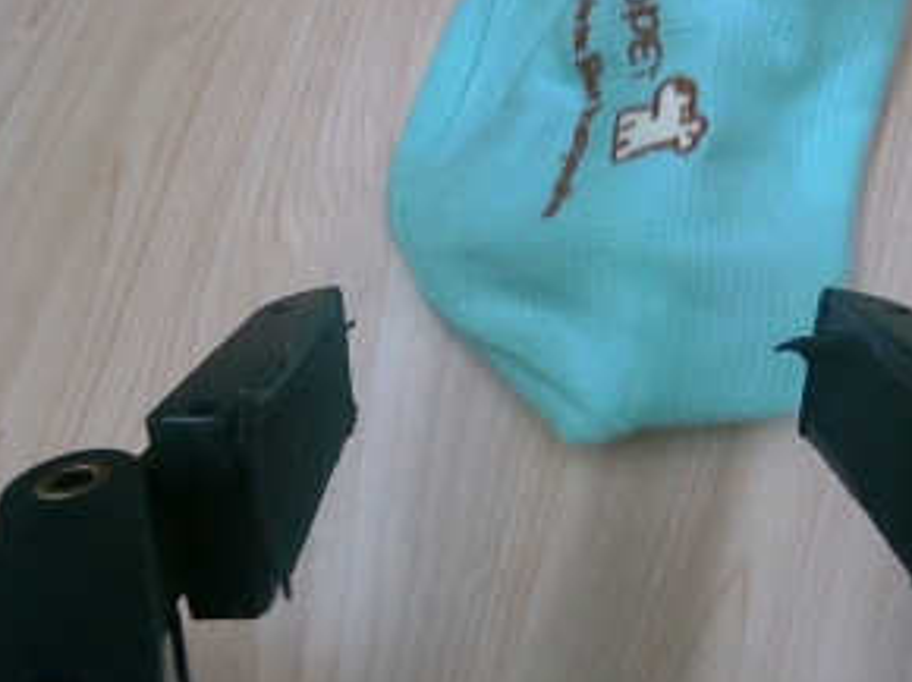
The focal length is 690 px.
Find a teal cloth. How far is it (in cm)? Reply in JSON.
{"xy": [627, 174], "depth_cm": 16.5}
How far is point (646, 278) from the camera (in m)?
0.165
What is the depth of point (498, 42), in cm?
21.0
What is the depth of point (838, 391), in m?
0.097
